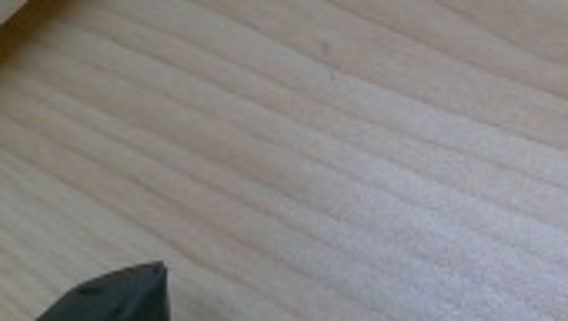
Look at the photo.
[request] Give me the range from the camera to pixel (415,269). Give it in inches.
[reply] Roughly 4.5 inches
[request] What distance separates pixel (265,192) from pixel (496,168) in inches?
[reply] Roughly 1.6 inches
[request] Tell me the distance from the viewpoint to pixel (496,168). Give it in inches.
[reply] Roughly 4.9 inches
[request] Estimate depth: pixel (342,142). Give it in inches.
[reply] Roughly 5.2 inches
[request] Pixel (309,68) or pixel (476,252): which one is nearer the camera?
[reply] Pixel (476,252)
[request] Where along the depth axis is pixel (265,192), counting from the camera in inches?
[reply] Roughly 5.0 inches
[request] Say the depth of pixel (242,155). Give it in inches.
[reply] Roughly 5.3 inches
